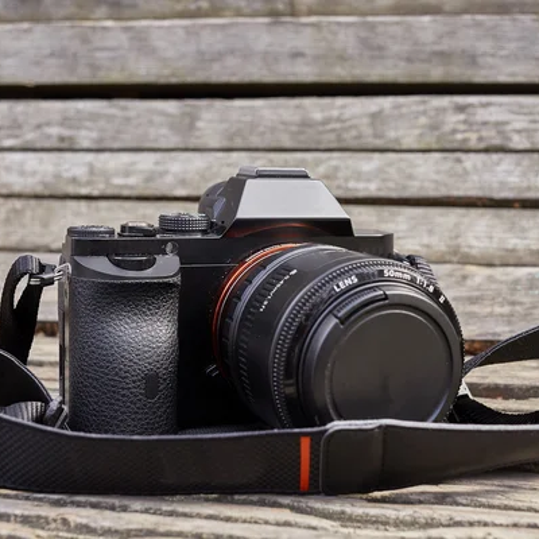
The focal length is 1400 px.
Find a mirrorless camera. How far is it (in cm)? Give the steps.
Location: (249, 317)
Opposite edges: (59, 313), (456, 321)
Apparent size = √((456 − 59)² + (321 − 313)²) = 397 px
Real size ≈ 13.3 cm
Depth = focal length × real size ÷ apparent size = 1400 × 13.3 ÷ 397 = 46.9 cm
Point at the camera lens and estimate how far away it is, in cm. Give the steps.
Location: (337, 338)
Opposite edges: (216, 317), (461, 360)
Apparent size = √((461 − 216)² + (360 − 317)²) = 249 px
Real size ≈ 8.0 cm
Depth = focal length × real size ÷ apparent size = 1400 × 8.0 ÷ 249 = 45.0 cm
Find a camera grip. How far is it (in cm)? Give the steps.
Location: (123, 355)
Opposite edges: (121, 433), (124, 280)
Apparent size = √((124 − 121)² + (433 − 280)²) = 153 px
Real size ≈ 5.1 cm
Depth = focal length × real size ÷ apparent size = 1400 × 5.1 ÷ 153 = 46.7 cm
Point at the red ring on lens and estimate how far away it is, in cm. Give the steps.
Location: (231, 286)
Opposite edges: (216, 364), (267, 247)
Apparent size = √((267 − 216)² + (364 − 247)²) = 128 px
Real size ≈ 4.5 cm
Depth = focal length × real size ÷ apparent size = 1400 × 4.5 ÷ 128 = 49.2 cm
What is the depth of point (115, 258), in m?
0.474
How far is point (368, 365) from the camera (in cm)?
44.2
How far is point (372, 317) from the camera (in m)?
0.440
